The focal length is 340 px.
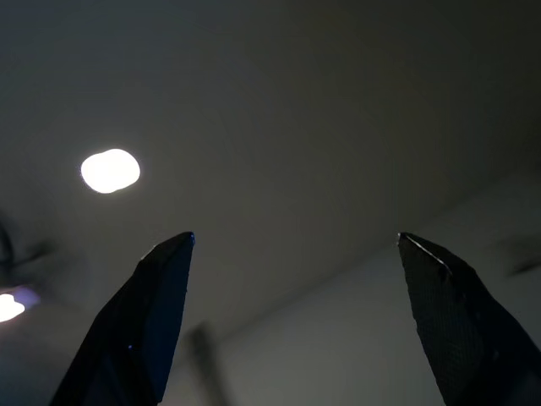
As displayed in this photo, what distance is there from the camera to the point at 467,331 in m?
0.069

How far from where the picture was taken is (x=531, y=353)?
62 millimetres

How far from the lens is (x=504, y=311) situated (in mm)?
71

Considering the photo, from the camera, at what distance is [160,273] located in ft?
0.261

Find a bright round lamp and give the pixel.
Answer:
(110,170)

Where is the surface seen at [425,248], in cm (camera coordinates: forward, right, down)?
(9.4, 4.4, 1.2)

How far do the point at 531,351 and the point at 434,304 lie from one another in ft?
0.077

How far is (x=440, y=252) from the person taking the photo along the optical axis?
9.2 centimetres

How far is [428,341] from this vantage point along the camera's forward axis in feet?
0.300

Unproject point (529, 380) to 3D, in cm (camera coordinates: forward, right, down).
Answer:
(5.8, 4.5, 3.1)

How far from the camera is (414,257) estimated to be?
0.100 meters

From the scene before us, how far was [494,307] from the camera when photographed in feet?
0.235
